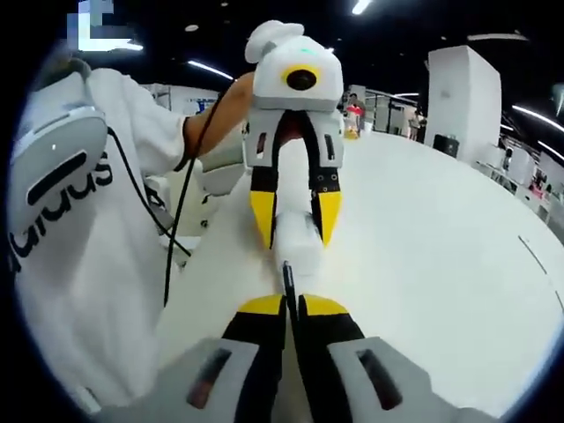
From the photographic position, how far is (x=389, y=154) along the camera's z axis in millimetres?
620

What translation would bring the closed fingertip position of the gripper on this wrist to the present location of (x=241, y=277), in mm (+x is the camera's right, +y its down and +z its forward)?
(-55, -2, 20)

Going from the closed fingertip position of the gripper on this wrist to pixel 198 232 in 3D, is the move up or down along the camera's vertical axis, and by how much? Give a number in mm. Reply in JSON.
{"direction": "down", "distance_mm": 93}

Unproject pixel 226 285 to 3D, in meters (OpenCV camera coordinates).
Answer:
(-0.055, 0.059, 0.139)

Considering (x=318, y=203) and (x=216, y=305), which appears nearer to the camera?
(x=216, y=305)

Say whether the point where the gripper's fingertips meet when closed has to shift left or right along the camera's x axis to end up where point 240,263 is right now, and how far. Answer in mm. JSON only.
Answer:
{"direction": "left", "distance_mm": 59}

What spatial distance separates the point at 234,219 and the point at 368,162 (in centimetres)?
42.3

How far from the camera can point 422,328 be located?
0.310ft

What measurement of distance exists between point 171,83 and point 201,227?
4.49 metres

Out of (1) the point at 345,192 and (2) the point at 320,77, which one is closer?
(2) the point at 320,77

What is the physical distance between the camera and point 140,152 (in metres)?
0.23

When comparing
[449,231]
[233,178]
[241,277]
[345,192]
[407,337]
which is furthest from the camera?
[233,178]

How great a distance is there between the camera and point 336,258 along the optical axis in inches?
6.64

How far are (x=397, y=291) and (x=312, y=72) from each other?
7.15 inches

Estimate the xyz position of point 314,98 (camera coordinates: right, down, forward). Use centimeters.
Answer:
(1.6, -8.6, 11.8)

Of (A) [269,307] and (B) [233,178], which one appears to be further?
(B) [233,178]

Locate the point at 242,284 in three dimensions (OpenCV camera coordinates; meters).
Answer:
(-0.041, 0.057, 0.141)

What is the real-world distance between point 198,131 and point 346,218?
285 mm

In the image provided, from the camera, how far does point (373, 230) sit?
206 millimetres

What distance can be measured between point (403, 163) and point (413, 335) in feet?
1.87

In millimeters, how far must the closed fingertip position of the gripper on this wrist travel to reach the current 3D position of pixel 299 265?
25

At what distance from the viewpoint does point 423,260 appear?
0.515ft

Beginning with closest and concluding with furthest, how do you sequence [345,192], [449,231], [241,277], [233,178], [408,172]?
1. [241,277]
2. [449,231]
3. [345,192]
4. [408,172]
5. [233,178]

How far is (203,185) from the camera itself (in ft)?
3.85

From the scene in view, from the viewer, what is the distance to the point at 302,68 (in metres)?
0.10

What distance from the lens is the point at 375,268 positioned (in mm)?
155

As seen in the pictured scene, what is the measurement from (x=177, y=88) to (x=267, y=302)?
569.4cm
